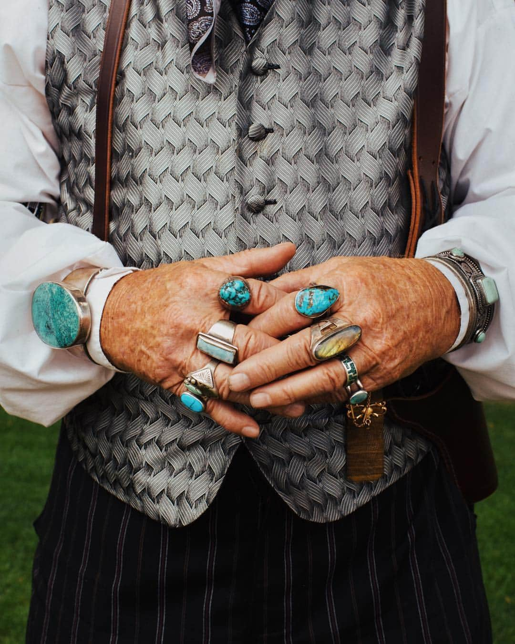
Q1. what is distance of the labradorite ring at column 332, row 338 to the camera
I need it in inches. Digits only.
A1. 29.5

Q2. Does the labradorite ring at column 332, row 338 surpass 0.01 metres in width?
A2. yes

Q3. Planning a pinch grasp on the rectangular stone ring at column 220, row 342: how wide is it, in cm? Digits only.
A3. 3.0

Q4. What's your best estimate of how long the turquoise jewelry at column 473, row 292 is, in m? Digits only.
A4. 0.073

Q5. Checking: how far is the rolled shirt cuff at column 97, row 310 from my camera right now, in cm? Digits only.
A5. 81.1

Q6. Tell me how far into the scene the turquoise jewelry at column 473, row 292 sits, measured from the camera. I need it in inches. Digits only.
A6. 32.1

